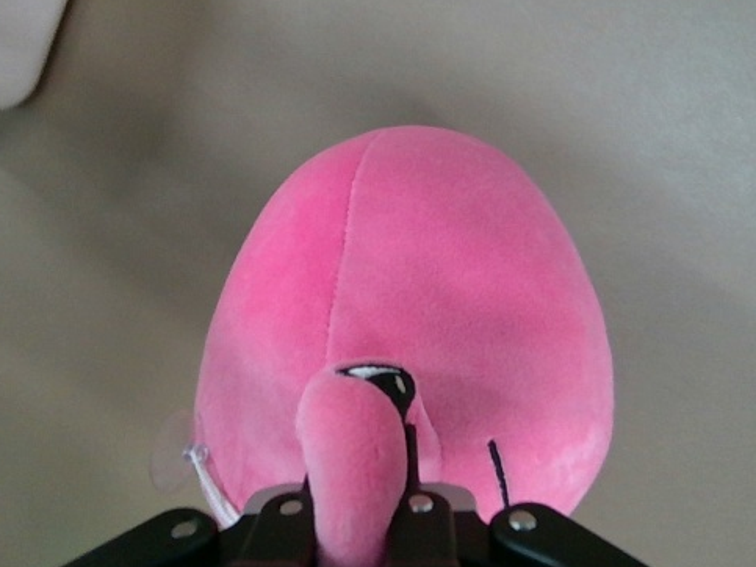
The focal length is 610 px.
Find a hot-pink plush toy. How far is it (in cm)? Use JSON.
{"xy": [407, 249], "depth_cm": 18.2}
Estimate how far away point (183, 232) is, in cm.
47.1
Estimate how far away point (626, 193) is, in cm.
36.9
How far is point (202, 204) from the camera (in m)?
0.461
